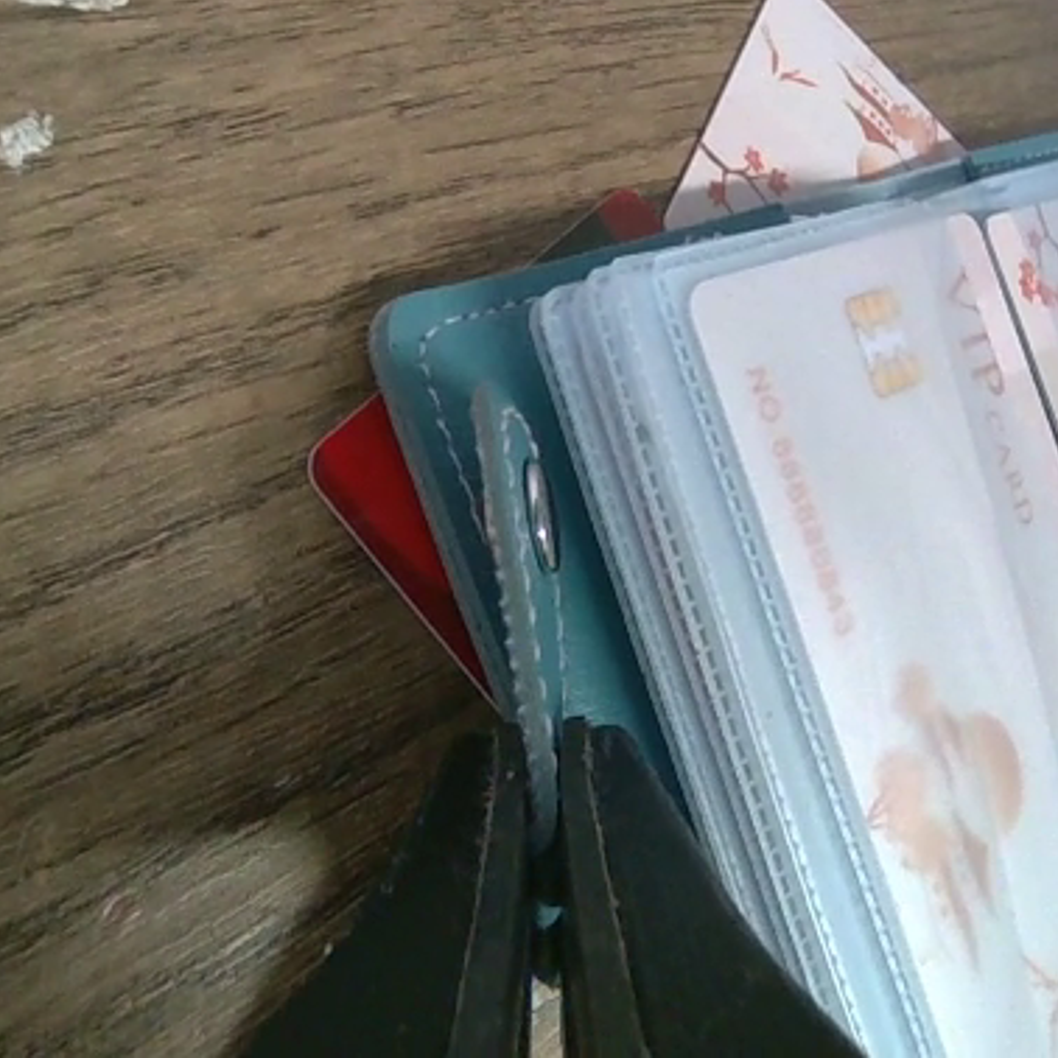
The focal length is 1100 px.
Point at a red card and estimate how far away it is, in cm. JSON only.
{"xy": [362, 477], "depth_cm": 10.0}
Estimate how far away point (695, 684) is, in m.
0.097
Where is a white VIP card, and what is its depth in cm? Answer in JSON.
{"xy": [810, 113], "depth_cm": 15.0}
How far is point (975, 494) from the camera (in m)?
0.122
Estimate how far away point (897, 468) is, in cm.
11.4
